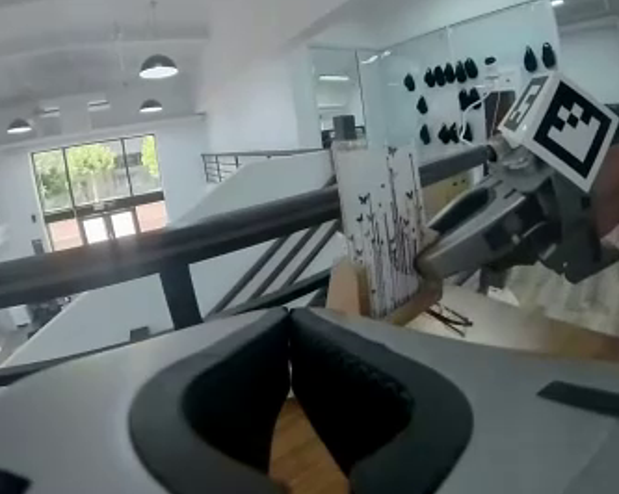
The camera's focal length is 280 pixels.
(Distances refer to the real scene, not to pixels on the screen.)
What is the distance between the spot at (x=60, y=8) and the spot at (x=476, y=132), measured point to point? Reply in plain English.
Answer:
The distance from the spot at (x=60, y=8) to the spot at (x=476, y=132) is 6.22 m.
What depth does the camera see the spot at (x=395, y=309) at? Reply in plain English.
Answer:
The camera is separated from the spot at (x=395, y=309) by 0.22 m.
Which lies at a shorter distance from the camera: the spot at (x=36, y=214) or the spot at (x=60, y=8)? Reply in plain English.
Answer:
Between the spot at (x=36, y=214) and the spot at (x=60, y=8), the lens is nearest to the spot at (x=60, y=8).
